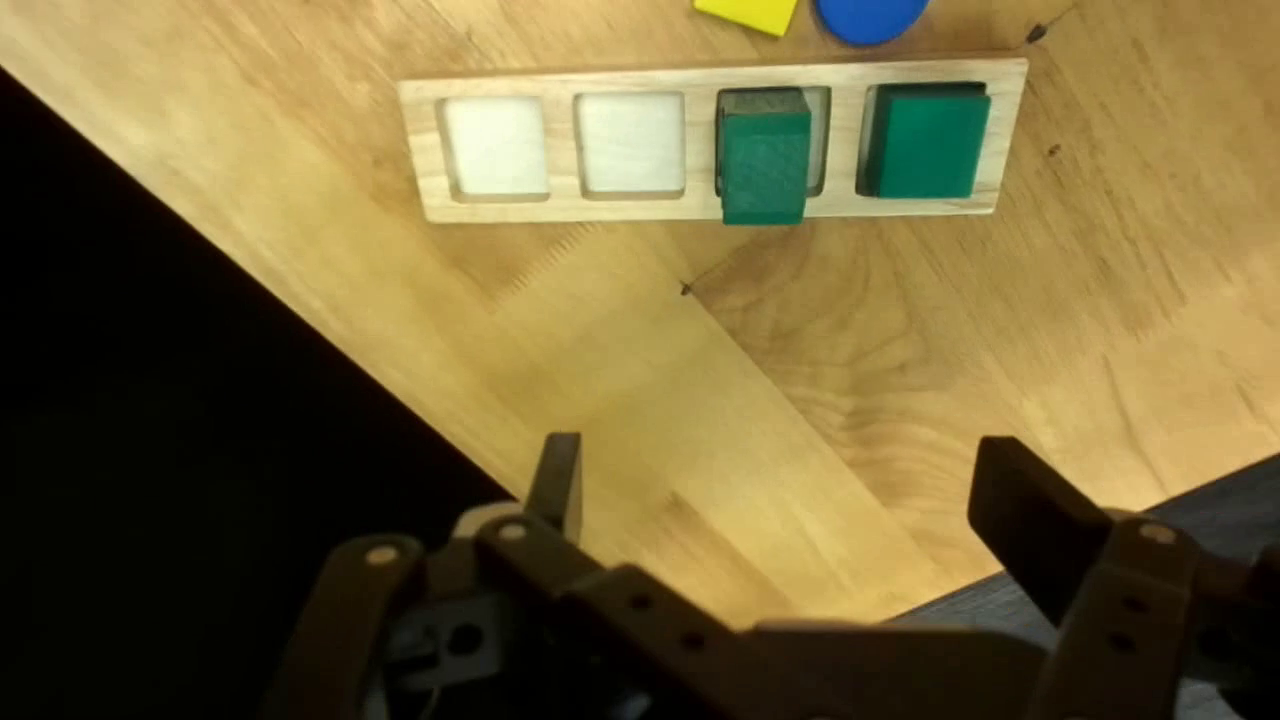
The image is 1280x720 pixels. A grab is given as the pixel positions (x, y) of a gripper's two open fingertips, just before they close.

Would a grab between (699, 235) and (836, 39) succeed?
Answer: Yes

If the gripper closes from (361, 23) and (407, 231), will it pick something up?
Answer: No

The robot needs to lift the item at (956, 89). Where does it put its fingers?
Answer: [[695, 23], [727, 259]]

